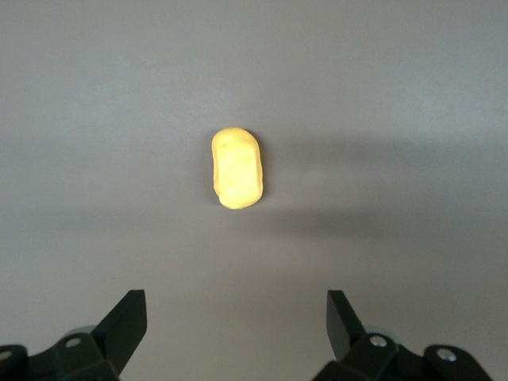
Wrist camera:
**The potato at (x=236, y=168) — how long is it?**
Around 8.7 centimetres long.

**How wide does the hand have to open to take the potato at (x=236, y=168)?**
Somewhere near 5.2 centimetres.

